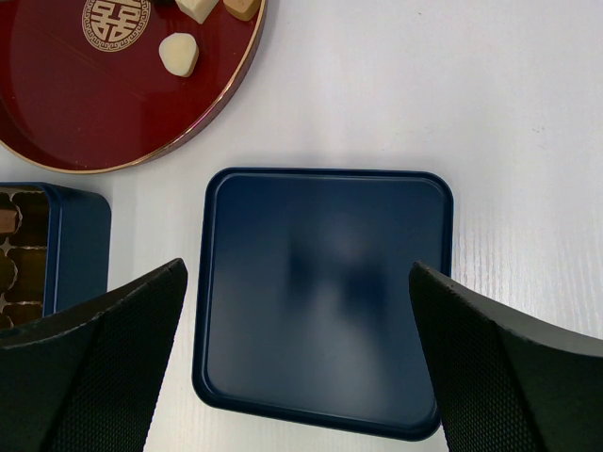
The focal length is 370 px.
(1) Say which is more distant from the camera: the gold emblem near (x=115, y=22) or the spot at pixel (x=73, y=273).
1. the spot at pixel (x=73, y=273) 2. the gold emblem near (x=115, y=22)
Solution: 2. the gold emblem near (x=115, y=22)
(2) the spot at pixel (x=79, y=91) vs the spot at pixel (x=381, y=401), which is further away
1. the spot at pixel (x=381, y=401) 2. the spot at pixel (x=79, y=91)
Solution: 2. the spot at pixel (x=79, y=91)
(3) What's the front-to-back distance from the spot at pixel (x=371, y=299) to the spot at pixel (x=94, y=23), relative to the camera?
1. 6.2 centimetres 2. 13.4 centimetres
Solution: 1. 6.2 centimetres
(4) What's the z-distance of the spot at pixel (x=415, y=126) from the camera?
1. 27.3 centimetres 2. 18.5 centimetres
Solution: 1. 27.3 centimetres
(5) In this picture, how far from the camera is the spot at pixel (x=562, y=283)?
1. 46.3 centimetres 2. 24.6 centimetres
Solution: 2. 24.6 centimetres
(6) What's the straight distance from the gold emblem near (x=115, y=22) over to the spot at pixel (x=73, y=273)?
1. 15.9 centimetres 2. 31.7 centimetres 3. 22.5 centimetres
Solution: 3. 22.5 centimetres
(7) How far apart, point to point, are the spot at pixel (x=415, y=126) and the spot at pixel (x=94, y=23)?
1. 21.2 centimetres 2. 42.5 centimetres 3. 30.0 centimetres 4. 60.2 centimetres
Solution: 3. 30.0 centimetres
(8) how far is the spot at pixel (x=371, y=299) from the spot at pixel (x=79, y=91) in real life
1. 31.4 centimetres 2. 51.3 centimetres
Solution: 1. 31.4 centimetres
